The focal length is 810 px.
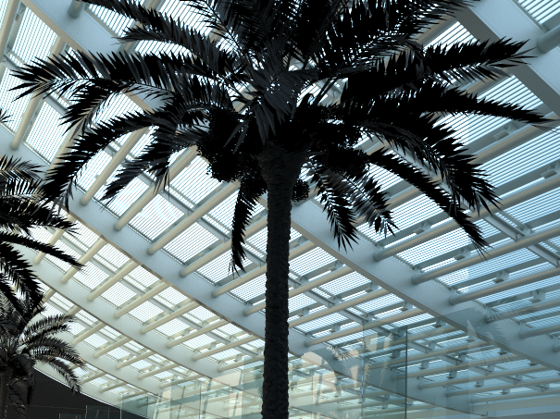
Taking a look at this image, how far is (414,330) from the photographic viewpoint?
7859 millimetres

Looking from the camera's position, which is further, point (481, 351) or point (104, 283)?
point (104, 283)

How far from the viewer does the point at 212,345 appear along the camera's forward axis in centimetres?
2495

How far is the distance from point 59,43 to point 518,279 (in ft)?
29.5

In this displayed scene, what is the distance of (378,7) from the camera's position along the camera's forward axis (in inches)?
313

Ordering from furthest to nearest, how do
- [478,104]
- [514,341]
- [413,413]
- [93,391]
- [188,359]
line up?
[93,391]
[188,359]
[478,104]
[413,413]
[514,341]

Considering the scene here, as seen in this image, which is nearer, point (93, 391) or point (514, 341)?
point (514, 341)

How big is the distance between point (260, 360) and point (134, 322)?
52.5 feet

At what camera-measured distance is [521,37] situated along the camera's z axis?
979cm

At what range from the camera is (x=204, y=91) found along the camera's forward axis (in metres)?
7.63

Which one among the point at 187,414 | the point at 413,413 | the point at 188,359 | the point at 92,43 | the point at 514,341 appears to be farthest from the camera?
the point at 188,359

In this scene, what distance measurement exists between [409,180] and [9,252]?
6.39 m

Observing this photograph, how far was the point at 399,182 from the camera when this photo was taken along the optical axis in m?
13.8

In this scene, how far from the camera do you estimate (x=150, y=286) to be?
75.1 ft

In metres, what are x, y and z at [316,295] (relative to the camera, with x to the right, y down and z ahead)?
(0.82, 1.94, 18.38)

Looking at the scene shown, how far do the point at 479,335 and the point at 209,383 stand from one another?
21.0 ft

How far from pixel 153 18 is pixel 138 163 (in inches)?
85.4

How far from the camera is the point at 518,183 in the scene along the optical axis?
12.6 m

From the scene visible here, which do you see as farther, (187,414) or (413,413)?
(187,414)

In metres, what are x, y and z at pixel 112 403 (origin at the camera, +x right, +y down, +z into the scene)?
(-7.78, 8.86, 36.49)

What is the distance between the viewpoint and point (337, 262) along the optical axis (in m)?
17.1

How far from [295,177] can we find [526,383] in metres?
3.29

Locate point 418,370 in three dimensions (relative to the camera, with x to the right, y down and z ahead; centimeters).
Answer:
(134, 153, 765)
